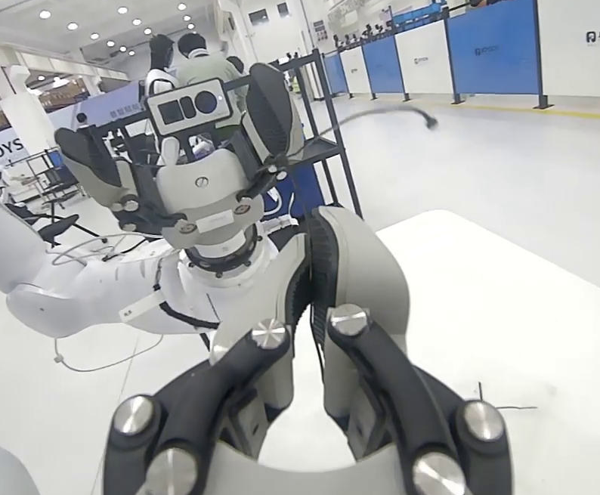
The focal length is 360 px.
how far point (32, 119) from point (440, 87)
[metres] A string stretched from point (32, 119) to point (440, 87) would measure 6.51 m.
Depth estimate for point (407, 62), please. [metres] The estimated depth of point (407, 62) from the camera is 5.44 m.
In this picture, how far from the camera is point (32, 119) in metres? Measured from the camera, point (32, 119) is 5.76 m away.
distance from camera to point (587, 91) in metres? Point (587, 91) is at a depth of 3.21 m.
Report the depth value at point (87, 462). [metres] The picture puts point (87, 462) at a depth of 1.49 m.
